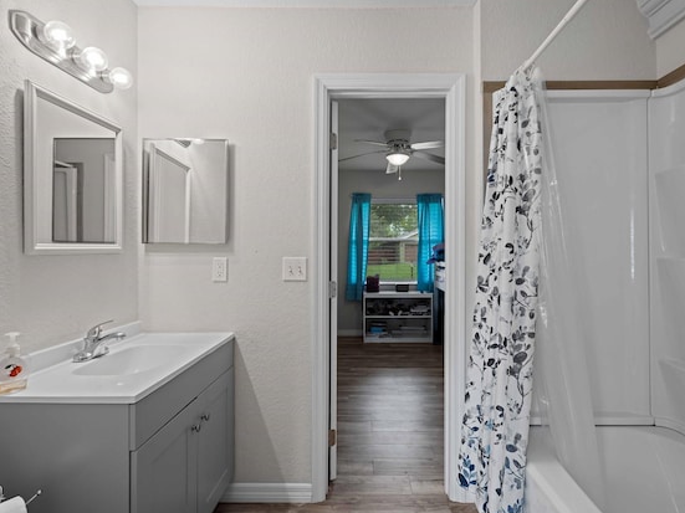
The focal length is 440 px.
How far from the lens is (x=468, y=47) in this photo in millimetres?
2185

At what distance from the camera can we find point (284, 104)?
7.31 feet

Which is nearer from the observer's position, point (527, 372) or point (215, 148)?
point (527, 372)

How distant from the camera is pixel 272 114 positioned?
2232 millimetres

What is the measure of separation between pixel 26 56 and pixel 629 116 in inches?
94.3

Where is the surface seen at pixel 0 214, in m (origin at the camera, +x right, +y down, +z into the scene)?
(-1.09, -0.14, 1.45)

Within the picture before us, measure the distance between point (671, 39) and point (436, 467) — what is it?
241cm

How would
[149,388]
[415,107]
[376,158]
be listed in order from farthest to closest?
1. [376,158]
2. [415,107]
3. [149,388]

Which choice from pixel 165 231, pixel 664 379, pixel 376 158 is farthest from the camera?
pixel 376 158

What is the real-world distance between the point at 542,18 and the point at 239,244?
6.03 ft

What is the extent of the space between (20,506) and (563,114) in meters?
2.38

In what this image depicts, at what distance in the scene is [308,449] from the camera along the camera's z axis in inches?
89.1

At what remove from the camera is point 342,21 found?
7.23 feet

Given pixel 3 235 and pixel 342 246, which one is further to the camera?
pixel 342 246

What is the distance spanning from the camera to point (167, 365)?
1.65 meters

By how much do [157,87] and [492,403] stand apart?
2.13 m

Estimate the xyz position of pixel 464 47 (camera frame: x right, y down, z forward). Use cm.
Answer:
(61, -105, 218)

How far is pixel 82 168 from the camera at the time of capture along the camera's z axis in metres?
1.82

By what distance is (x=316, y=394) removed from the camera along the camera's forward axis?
7.32 feet

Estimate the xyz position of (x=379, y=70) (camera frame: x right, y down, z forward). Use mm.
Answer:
(188, -936, 2201)

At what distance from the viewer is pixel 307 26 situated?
7.25 feet

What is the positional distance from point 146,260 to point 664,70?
2585 millimetres
